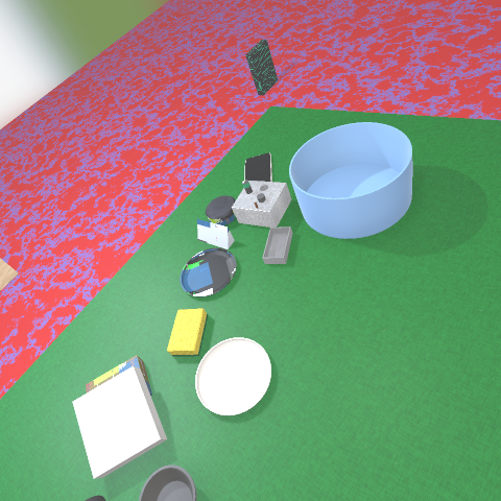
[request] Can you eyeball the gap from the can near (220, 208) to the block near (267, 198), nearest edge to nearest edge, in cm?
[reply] Approximately 1.2cm
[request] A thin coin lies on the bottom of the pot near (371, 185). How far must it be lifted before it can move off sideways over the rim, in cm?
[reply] Approximately 11.2cm
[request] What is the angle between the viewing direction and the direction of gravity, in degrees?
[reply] Approximately 45 deg
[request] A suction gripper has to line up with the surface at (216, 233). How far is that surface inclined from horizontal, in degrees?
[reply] Approximately 59 deg
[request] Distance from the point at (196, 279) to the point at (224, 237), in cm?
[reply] Approximately 12.1cm
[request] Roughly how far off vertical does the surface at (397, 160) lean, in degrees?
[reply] Approximately 2 deg
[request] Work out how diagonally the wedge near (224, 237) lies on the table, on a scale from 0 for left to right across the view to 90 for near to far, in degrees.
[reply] Approximately 33 deg
